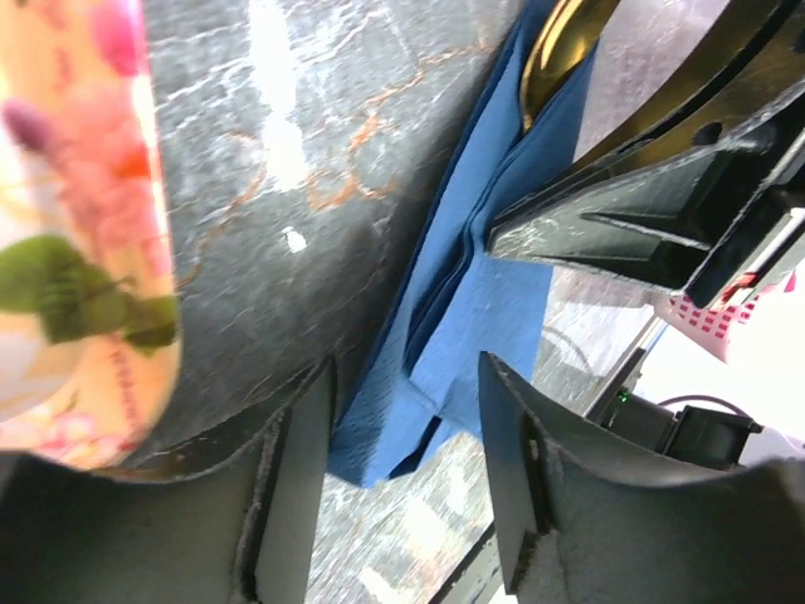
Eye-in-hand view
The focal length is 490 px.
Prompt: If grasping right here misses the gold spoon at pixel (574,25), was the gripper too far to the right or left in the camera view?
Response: left

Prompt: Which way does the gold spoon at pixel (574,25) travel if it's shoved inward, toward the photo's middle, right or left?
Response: left

